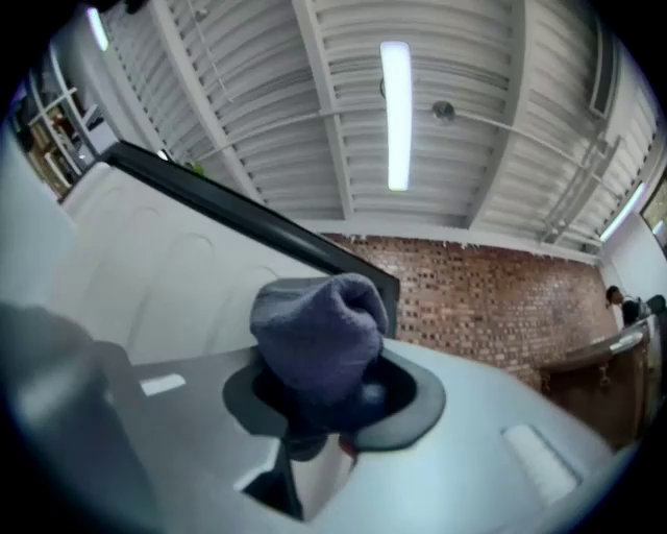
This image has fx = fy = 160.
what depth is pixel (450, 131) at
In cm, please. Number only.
110.1
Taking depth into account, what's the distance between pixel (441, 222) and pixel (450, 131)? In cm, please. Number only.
118.6
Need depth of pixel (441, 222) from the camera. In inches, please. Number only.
76.4
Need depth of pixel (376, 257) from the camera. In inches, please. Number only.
71.6
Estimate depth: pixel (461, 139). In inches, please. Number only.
44.0
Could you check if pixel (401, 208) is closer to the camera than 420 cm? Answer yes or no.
Yes
